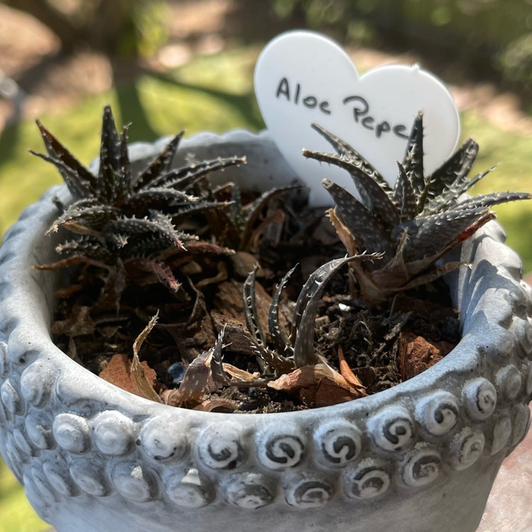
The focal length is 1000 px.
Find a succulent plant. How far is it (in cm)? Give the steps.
Position in the image: (128, 201)
Opposite edges: (57, 203), (225, 203)
Size in pixels = 225 - 57 = 168 px
True size: about 4.6 cm
Depth = focal length * true size / size in pixels = 1000 * 4.6 / 168 = 27.4 cm
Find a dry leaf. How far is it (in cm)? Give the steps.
Position in the image: (317, 385)
Opposite edges: (268, 382), (362, 393)
Size in pixels = sqrt((362 - 268)^2 + (393 - 382)^2) = 95 px
True size: about 2.2 cm
Depth = focal length * true size / size in pixels = 1000 * 2.2 / 95 = 23.2 cm
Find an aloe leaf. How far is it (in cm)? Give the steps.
Position in the image: (311, 308)
Opposite edges: (294, 361), (336, 259)
Size in pixels = sqrt((336 - 294)^2 + (361 - 259)^2) = 110 px
True size: about 2.6 cm
Depth = focal length * true size / size in pixels = 1000 * 2.6 / 110 = 23.6 cm
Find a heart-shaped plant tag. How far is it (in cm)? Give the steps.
Position in the image: (348, 108)
Opposite edges: (255, 83), (457, 138)
Size in pixels = sqrt((457 - 255)^2 + (138 - 83)^2) = 209 px
True size: about 6.0 cm
Depth = focal length * true size / size in pixels = 1000 * 6.0 / 209 = 28.7 cm
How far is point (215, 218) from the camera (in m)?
0.287
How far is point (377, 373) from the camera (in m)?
0.244
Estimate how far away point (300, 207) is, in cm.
31.4
